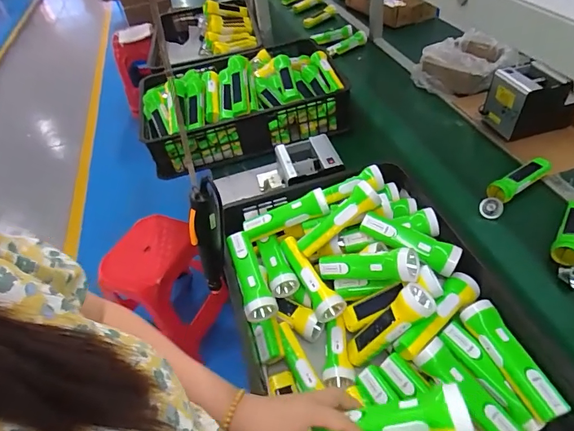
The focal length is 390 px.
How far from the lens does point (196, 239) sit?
2.117 feet

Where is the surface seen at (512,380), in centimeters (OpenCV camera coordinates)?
(32.2, 23.6, 55.7)

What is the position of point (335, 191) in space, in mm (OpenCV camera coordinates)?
(101, -49, 802)

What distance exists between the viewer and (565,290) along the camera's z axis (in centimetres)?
74.3

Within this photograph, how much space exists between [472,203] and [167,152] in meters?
0.795

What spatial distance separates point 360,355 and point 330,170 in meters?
0.380

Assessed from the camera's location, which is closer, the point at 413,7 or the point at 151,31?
the point at 413,7

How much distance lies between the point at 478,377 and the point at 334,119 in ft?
2.612

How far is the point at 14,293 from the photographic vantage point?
0.249 meters

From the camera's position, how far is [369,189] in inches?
27.42

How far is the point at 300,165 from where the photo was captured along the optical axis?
0.887 metres

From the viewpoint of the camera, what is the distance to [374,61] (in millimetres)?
1622

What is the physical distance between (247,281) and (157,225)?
883 mm

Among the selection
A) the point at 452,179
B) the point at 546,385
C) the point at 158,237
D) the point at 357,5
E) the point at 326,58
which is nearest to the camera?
the point at 546,385

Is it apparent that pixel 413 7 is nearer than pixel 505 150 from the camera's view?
No

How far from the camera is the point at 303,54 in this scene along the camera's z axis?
4.445ft

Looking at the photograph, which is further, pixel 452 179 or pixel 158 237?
pixel 158 237

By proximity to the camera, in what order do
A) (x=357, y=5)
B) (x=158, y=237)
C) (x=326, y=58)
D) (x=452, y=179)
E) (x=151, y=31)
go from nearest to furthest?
(x=452, y=179) < (x=326, y=58) < (x=158, y=237) < (x=357, y=5) < (x=151, y=31)

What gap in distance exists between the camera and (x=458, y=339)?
23.79 inches

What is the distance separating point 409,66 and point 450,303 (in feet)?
3.596

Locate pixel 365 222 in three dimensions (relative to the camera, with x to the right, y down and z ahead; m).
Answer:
(0.140, 0.013, 0.700)

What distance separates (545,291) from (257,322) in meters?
0.558

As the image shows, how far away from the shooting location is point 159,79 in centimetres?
126.4
